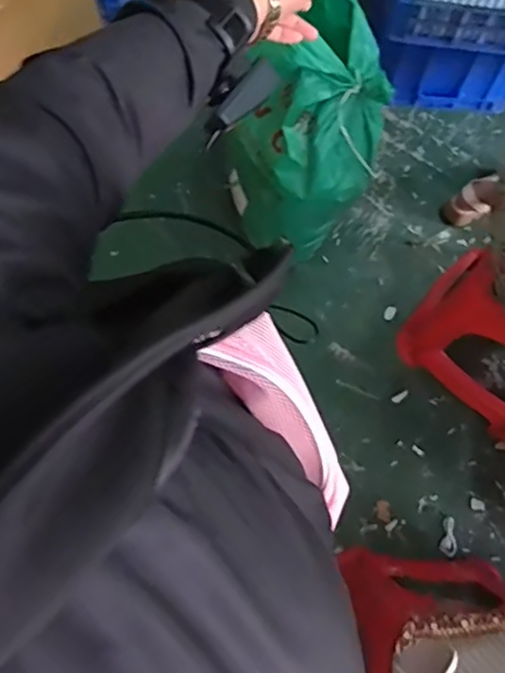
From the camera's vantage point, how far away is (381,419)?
4.911 ft

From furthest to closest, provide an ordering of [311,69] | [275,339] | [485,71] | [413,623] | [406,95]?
[406,95], [485,71], [311,69], [413,623], [275,339]

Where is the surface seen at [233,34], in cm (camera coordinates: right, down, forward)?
(-1.4, -23.1, 43.6)

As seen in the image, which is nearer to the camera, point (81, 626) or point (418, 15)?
point (81, 626)

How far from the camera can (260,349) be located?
496 mm

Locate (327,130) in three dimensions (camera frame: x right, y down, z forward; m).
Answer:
(0.147, -0.406, 1.145)

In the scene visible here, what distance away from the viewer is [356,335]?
1545 mm

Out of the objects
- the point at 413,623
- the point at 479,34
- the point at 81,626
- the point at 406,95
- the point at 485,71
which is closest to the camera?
the point at 81,626

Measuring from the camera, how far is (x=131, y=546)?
164mm

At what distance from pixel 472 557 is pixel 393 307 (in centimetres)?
58.9

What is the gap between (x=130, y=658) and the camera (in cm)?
15.8

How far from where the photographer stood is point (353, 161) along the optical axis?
1.204 metres

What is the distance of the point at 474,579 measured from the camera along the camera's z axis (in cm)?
131.9

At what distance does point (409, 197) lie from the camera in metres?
1.639

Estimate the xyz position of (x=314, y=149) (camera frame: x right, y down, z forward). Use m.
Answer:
(0.126, -0.377, 1.174)

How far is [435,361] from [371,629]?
591mm

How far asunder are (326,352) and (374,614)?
0.560 meters

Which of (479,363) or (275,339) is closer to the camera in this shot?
(275,339)

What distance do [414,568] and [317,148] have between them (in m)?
0.888

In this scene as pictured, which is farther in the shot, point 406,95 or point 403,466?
point 406,95

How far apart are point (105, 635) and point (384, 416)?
1.397 meters

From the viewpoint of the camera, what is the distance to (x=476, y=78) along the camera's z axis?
156.2cm

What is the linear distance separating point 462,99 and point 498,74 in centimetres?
16.6
